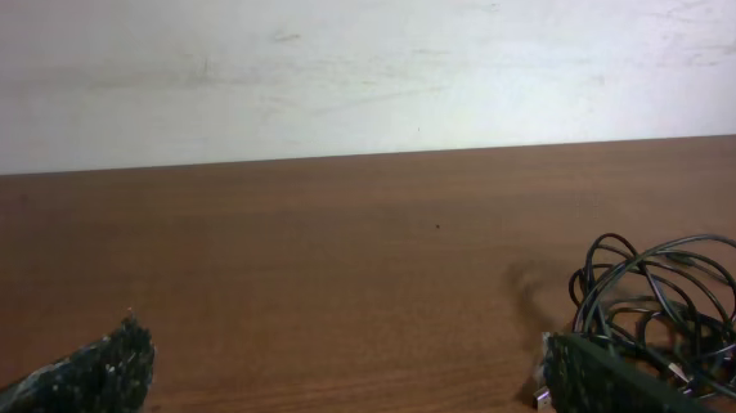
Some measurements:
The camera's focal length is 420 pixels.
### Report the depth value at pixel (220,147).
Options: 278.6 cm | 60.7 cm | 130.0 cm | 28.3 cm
60.7 cm

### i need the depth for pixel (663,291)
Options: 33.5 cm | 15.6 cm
33.5 cm

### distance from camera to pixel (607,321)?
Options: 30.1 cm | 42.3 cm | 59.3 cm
30.1 cm

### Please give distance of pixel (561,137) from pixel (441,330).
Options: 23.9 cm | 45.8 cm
45.8 cm

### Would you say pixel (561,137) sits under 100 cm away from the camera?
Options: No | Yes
Yes

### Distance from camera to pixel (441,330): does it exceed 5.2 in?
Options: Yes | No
Yes

